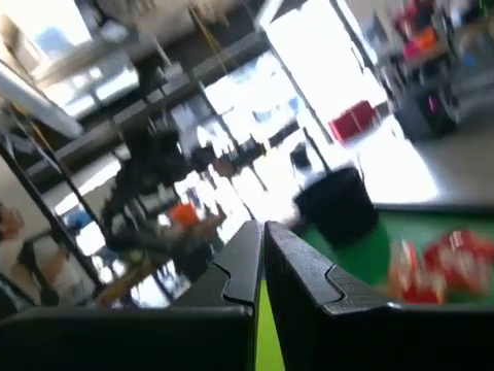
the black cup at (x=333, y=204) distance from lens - 58.6 cm.
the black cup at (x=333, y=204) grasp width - 10.9 cm.
